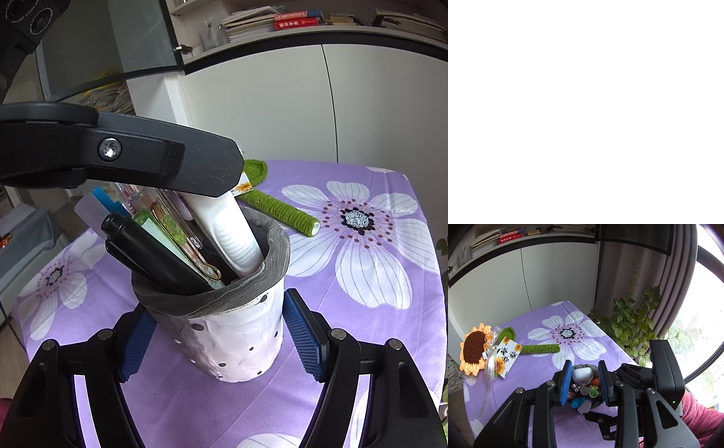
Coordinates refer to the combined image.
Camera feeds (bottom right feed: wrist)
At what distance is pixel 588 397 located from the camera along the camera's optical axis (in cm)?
10.1

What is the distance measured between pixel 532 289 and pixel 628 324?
59.9 centimetres

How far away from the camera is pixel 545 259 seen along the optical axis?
0.450 m

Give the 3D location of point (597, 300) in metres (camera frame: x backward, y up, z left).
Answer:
(-0.956, 0.343, -0.099)

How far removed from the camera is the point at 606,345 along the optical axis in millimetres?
319

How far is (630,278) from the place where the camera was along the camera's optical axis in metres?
0.585

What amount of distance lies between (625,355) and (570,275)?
2.010ft

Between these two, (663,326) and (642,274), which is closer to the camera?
(642,274)

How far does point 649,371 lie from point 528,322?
0.419 m

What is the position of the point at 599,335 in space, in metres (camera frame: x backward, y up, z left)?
(-0.346, 0.004, -0.041)

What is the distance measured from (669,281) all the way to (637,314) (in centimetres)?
29.6

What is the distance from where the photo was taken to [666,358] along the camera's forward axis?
8.4 cm

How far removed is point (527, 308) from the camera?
1.929 feet

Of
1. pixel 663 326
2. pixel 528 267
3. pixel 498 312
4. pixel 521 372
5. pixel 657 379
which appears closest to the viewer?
pixel 657 379

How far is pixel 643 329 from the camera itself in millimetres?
552

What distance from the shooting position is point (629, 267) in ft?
1.792

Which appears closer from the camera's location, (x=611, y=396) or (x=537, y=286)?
(x=611, y=396)
